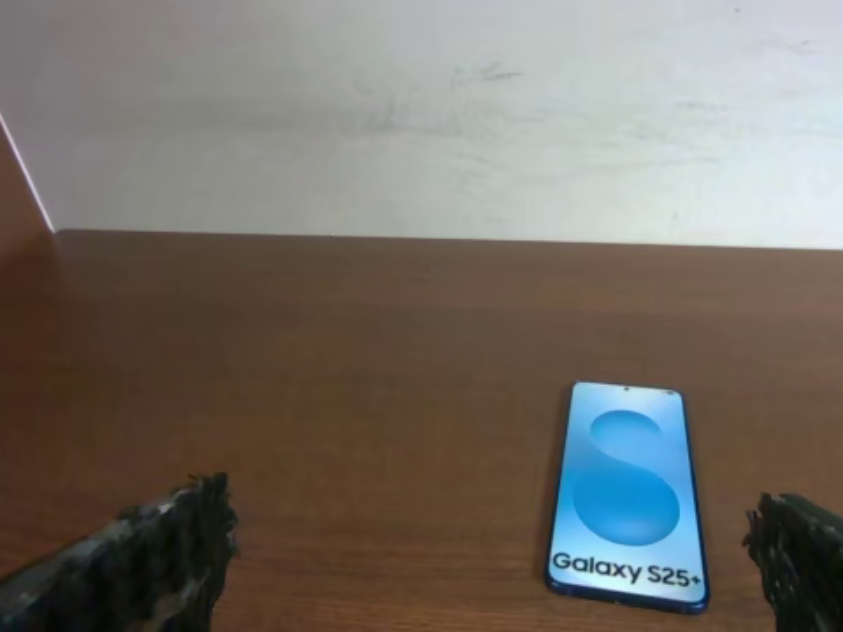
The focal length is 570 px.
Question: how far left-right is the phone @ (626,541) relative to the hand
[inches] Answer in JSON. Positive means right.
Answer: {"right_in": 2.5}

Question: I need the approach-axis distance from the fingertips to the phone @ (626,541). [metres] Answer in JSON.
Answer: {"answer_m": 0.136}

